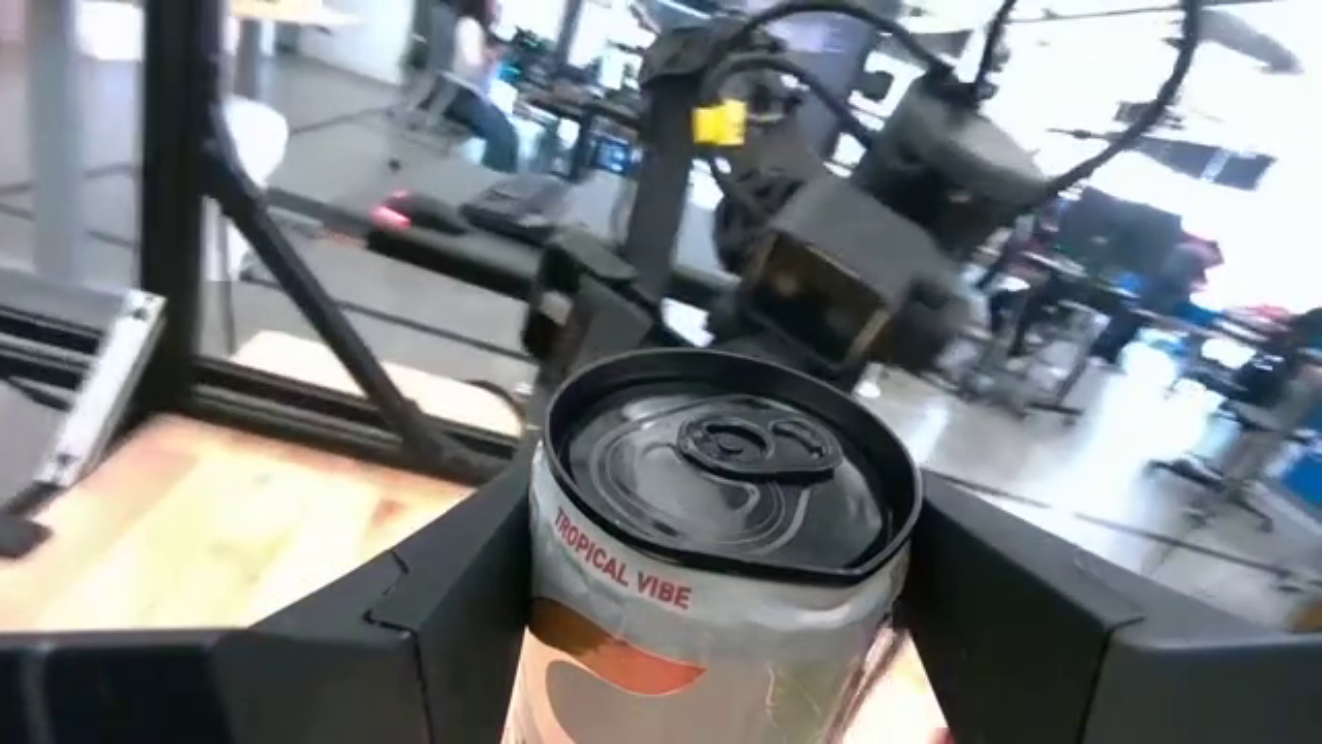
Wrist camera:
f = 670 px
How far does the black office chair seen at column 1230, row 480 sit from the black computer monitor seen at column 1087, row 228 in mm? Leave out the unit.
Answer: 1646
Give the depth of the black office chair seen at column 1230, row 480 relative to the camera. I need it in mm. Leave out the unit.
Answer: 3697
